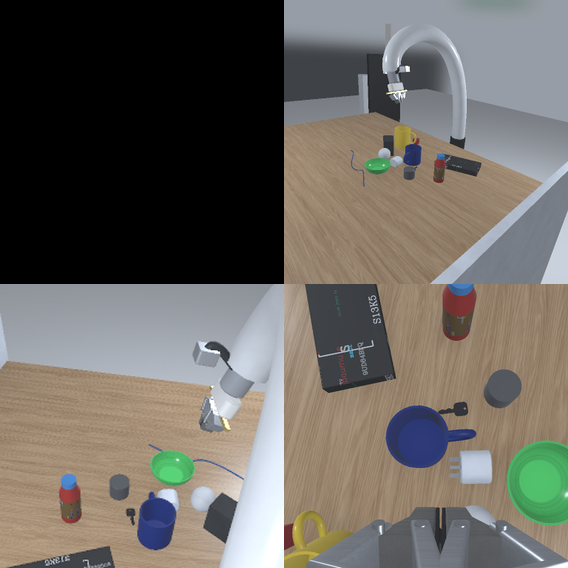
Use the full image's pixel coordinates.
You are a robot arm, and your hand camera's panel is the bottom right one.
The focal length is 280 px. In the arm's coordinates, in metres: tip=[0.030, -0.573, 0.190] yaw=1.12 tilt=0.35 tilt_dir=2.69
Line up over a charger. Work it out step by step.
Charger: pixel (473, 467)
Going straight down, the gripper lands at: (441, 488)
Error right in the picture ≈ 0.042 m
Error up in the picture ≈ 0.029 m
Picture right, in the arm's axes = (cos(yaw), sin(yaw)) = (cos(1.12), sin(1.12)) = (0.436, 0.900)
Picture up, in the arm's axes = (-sin(yaw), cos(yaw)) = (-0.900, 0.436)
Move = error right · picture right + error up · picture up = 0.042 · (0.436, 0.900) + 0.029 · (-0.900, 0.436) = (-0.008, 0.050) m
Goal = tip + move = (0.030, -0.573) + (-0.008, 0.050) = (0.022, -0.523) m
Length of the move = √((-0.008)² + 0.050²) = 0.051 m
Lined up to begin with (within 0.02 m)? 0.051 ≥ 0.02, so no
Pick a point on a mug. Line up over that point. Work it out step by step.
Mug: pixel (421, 436)
Going straight down, the gripper lands at: (441, 488)
Error right in the picture ≈ -0.029 m
Error up in the picture ≈ 0.071 m
Picture right, in the arm's axes = (cos(yaw), sin(yaw)) = (cos(1.12), sin(1.12)) = (0.436, 0.900)
Picture up, in the arm's axes = (-sin(yaw), cos(yaw)) = (-0.900, 0.436)
Move = error right · picture right + error up · picture up = -0.029 · (0.436, 0.900) + 0.071 · (-0.900, 0.436) = (-0.077, 0.005) m
Goal = tip + move = (0.030, -0.573) + (-0.077, 0.005) = (-0.047, -0.568) m
Length of the move = √((-0.077)² + 0.005²) = 0.077 m
Lined up to begin with (within 0.02 m)? 0.077 ≥ 0.02, so no
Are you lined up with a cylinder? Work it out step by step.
Cylinder: pixel (502, 388)
Going straight down, the gripper lands at: (441, 488)
Error right in the picture ≈ 0.081 m
Error up in the picture ≈ 0.134 m
Picture right, in the arm's axes = (cos(yaw), sin(yaw)) = (cos(1.12), sin(1.12)) = (0.436, 0.900)
Picture up, in the arm's axes = (-sin(yaw), cos(yaw)) = (-0.900, 0.436)
Move = error right · picture right + error up · picture up = 0.081 · (0.436, 0.900) + 0.134 · (-0.900, 0.436) = (-0.085, 0.131) m
Goal = tip + move = (0.030, -0.573) + (-0.085, 0.131) = (-0.055, -0.442) m
Length of the move = √((-0.085)² + 0.131²) = 0.156 m
Lined up (within 0.02 m)? 0.156 ≥ 0.02, so no
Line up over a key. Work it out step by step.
Key: pixel (456, 409)
Going straight down, the gripper lands at: (441, 488)
Error right in the picture ≈ 0.021 m
Error up in the picture ≈ 0.112 m
Picture right, in the arm's axes = (cos(yaw), sin(yaw)) = (cos(1.12), sin(1.12)) = (0.436, 0.900)
Picture up, in the arm's axes = (-sin(yaw), cos(yaw)) = (-0.900, 0.436)
Move = error right · picture right + error up · picture up = 0.021 · (0.436, 0.900) + 0.112 · (-0.900, 0.436) = (-0.092, 0.068) m
Goal = tip + move = (0.030, -0.573) + (-0.092, 0.068) = (-0.062, -0.505) m
Length of the move = √((-0.092)² + 0.068²) = 0.114 m
Lined up to begin with (within 0.02 m)? 0.114 ≥ 0.02, so no
